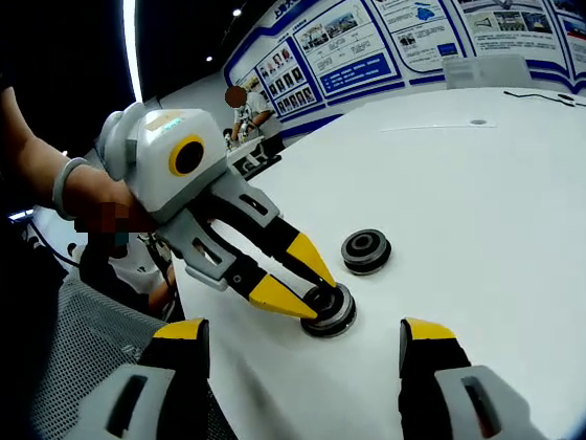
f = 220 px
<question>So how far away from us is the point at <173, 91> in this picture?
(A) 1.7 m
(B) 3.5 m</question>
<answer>B</answer>
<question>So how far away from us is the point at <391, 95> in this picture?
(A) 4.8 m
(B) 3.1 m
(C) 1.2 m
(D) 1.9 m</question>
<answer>D</answer>
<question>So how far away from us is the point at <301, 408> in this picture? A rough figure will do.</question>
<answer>0.1 m</answer>
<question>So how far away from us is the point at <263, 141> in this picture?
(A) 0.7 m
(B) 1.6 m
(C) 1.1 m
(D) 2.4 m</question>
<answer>D</answer>
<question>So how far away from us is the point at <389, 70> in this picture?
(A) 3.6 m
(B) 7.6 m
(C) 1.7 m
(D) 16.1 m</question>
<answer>C</answer>
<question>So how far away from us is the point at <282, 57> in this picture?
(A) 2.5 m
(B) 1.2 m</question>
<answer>A</answer>
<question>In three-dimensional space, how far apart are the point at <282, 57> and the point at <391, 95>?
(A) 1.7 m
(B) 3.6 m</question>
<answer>A</answer>
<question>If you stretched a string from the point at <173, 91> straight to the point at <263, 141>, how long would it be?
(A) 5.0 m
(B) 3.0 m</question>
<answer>B</answer>
